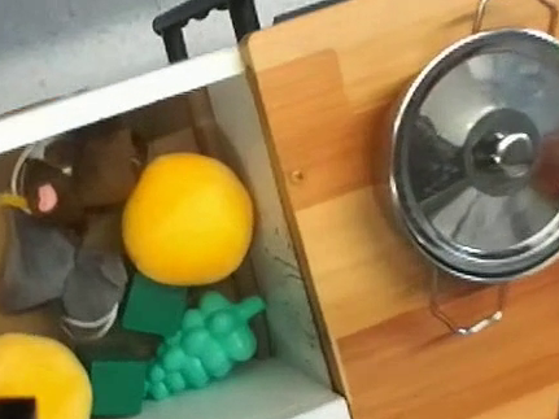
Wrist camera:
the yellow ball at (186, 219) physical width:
60 mm
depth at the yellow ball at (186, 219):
435 mm
